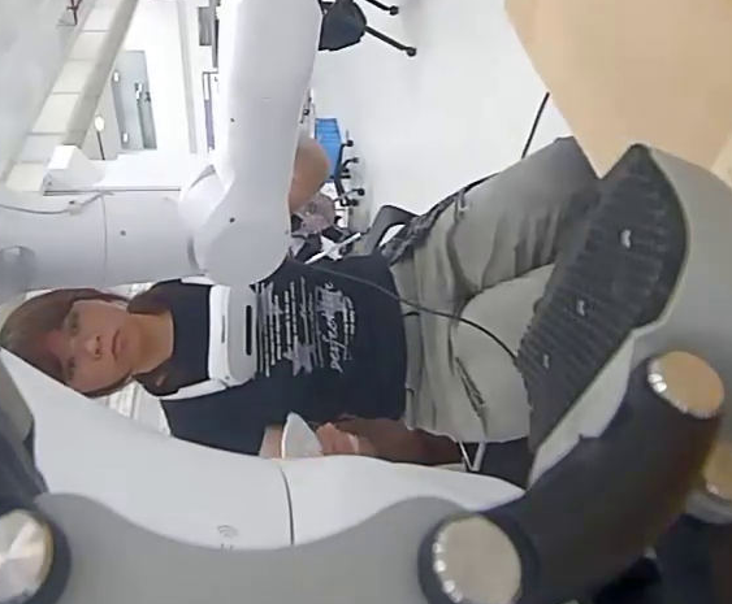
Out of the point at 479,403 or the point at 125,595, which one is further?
the point at 479,403

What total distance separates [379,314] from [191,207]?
21.20 inches

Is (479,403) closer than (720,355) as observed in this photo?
No

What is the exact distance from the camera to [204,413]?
3.512ft

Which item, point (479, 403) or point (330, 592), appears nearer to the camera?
point (330, 592)

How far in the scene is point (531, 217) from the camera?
90.6 cm

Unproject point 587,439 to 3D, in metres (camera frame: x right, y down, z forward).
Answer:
(0.024, 0.015, 0.076)

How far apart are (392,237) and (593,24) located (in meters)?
0.990

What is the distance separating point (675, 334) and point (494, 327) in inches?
34.29

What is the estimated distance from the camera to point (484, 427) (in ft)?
3.270

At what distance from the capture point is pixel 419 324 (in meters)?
1.055

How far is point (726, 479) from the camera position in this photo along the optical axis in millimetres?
81

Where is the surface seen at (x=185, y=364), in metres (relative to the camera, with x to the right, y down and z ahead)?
(-0.307, 0.108, 1.076)

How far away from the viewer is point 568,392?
0.085 meters

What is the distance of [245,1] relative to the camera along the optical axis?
0.438 meters

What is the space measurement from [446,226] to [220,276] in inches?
19.15

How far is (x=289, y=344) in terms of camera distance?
1.056 m

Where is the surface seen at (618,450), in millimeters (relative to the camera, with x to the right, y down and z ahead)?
(26, 15, 73)

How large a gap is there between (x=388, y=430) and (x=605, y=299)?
1056 millimetres

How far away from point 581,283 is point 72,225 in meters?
0.549

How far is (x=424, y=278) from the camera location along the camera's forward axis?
3.384 ft
